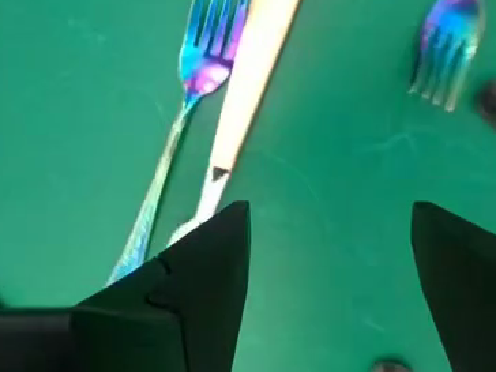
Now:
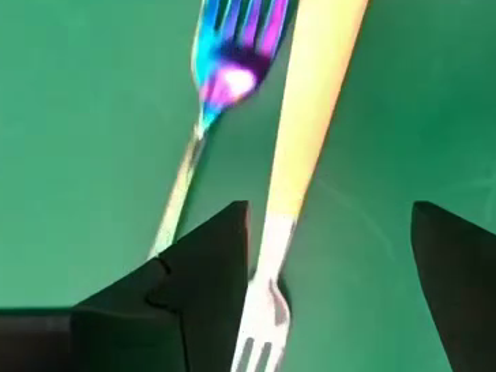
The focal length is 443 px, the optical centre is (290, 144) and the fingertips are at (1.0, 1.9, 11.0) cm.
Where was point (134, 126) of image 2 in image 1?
[134, 112]
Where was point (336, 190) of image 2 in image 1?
[271, 154]
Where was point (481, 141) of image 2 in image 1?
[370, 115]
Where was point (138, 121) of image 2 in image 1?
[137, 109]
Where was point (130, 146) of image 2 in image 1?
[130, 127]
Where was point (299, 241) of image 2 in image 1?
[231, 190]
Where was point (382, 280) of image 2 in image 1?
[308, 221]
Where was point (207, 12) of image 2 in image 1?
[190, 32]
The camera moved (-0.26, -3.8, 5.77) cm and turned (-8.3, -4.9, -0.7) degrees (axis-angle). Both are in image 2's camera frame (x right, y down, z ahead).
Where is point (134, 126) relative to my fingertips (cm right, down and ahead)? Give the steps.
Same point in image 1: (134, 112)
Lens distortion: small
Corrected for the turn = (134, 112) rotated by (8.3, 4.9, 0.7) degrees = (173, 46)
Shift in y = 46 − 126 = -80 px
Pixels from centre = 46 − 144 = -98 px
Depth = (focal length × move down − pixels from centre × move ahead) ÷ shift = (443 × (-3.8) − (-98) × 5.77) ÷ (-80) = (-1683.4 − (-565.46)) ÷ (-80) = -1117.94 ÷ (-80) = 14.0 cm
Right of the camera = (x − centre x) × depth ÷ focal length = (134 − 290) × 14.0 ÷ 443 = -4.9 cm
Down from the camera = (y − centre y) × depth ÷ focal length = (126 − 144) × 14.0 ÷ 443 = -0.6 cm
Offset = (right, down, depth) − fingertips = (-4.9, -0.6, 14.0) − (1.0, 1.9, 11.0) = (-5.9, -2.5, 3.0) cm
Between the fingers? no
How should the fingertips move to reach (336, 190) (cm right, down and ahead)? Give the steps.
Same point in image 1: (271, 154)
Lens distortion: small
Corrected for the turn = (271, 154) rotated by (8.3, 4.9, 0.7) degrees = (309, 90)
Shift in y = 90 − 190 = -100 px
Pixels from centre = 90 − 144 = -54 px
Depth = (focal length × move down − pixels from centre × move ahead) ÷ shift = (443 × (-3.8) − (-54) × 5.77) ÷ (-100) = (-1683.4 − (-311.58)) ÷ (-100) = -1371.82 ÷ (-100) = 13.7 cm
Right of the camera = (x − centre x) × depth ÷ focal length = (336 − 290) × 13.7 ÷ 443 = 1.4 cm
Down from the camera = (y − centre y) × depth ÷ focal length = (190 − 144) × 13.7 ÷ 443 = 1.4 cm
Offset = (right, down, depth) − fingertips = (1.4, 1.4, 13.7) − (1.0, 1.9, 11.0) = (0.4, -0.5, 2.7) cm
Between the fingers? no
